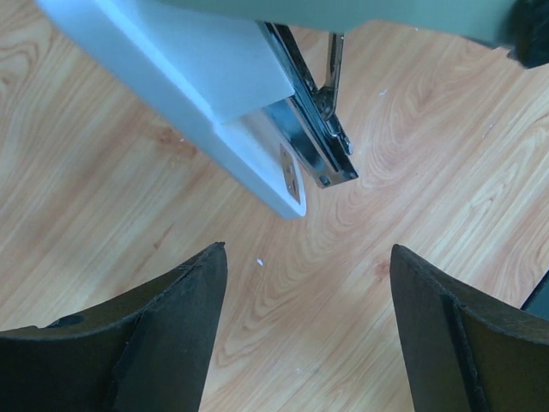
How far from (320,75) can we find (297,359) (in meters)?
0.20

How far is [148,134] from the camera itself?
0.24 metres

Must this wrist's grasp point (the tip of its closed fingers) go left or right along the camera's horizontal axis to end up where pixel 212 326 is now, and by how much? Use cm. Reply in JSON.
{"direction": "left", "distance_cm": 3.4}

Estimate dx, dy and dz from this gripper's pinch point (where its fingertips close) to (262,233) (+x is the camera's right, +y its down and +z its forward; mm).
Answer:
(-21, 0, 106)

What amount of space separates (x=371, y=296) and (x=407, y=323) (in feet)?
0.49

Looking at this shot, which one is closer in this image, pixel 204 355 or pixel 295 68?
pixel 295 68

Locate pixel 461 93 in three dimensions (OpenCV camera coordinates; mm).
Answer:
(138, -84, 262)

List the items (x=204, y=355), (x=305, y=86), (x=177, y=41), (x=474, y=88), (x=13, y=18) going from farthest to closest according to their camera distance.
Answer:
1. (x=474, y=88)
2. (x=13, y=18)
3. (x=204, y=355)
4. (x=305, y=86)
5. (x=177, y=41)

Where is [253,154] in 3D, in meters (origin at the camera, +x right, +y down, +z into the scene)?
(-0.005, -0.012, 0.089)

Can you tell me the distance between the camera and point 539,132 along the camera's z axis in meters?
0.27

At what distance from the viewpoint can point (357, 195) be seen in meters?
0.26

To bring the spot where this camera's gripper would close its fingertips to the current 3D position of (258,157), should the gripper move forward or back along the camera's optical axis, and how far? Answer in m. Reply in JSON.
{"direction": "back", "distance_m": 0.057}

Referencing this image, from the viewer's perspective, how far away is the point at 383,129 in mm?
258

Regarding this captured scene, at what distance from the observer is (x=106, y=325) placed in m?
0.07

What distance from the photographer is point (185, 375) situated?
0.10m

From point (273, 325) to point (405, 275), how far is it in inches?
6.11

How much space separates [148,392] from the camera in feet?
0.26

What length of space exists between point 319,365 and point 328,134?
0.710 ft

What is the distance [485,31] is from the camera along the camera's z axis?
0.208 feet

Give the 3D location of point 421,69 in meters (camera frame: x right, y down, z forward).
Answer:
(0.106, -0.099, 0.258)

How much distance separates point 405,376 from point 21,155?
0.985 ft

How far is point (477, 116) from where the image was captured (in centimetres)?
26.5

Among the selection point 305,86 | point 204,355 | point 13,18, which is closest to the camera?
point 305,86

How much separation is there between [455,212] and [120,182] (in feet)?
0.77

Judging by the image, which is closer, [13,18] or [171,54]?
[171,54]

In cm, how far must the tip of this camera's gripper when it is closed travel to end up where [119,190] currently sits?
14.9
